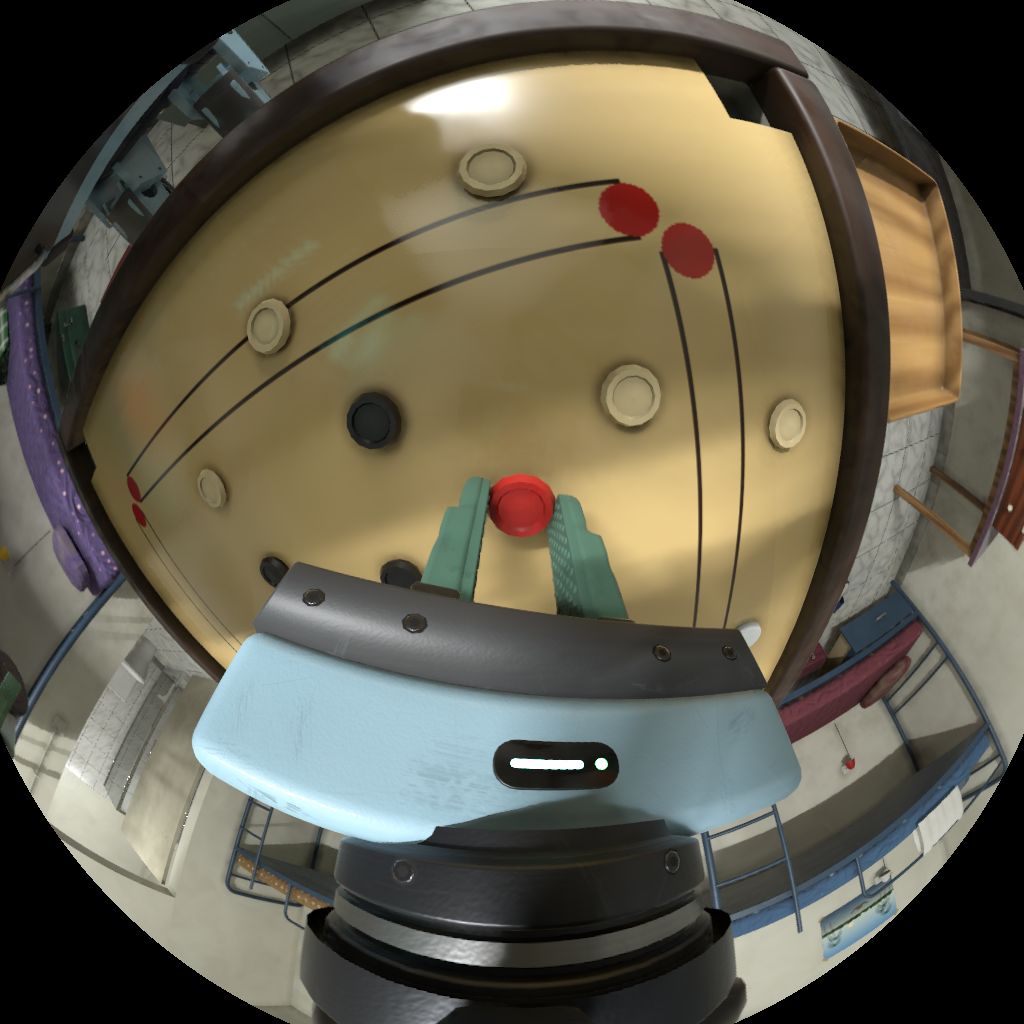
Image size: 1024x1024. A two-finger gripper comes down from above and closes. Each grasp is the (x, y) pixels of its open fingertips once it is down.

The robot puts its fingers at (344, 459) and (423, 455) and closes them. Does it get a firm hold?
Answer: No

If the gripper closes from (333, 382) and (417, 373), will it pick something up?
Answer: No

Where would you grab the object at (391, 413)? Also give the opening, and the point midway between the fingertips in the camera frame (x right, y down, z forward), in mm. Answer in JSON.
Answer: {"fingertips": [[350, 377], [405, 459]], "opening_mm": 52, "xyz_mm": [-69, -48, 159]}

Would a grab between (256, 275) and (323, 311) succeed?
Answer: No

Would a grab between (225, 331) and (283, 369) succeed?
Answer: No

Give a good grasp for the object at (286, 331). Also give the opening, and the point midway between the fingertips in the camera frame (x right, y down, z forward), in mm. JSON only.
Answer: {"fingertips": [[273, 372], [275, 280]], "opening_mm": 52, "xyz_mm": [-128, -100, 129]}

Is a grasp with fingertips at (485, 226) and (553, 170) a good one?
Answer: No

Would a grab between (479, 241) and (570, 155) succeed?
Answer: No

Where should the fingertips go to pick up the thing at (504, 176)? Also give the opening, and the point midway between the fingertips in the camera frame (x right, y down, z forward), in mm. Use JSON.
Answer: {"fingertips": [[438, 213], [545, 142]], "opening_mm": 63, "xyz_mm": [-9, -152, 96]}

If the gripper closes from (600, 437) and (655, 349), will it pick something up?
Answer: Yes

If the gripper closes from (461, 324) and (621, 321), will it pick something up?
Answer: No

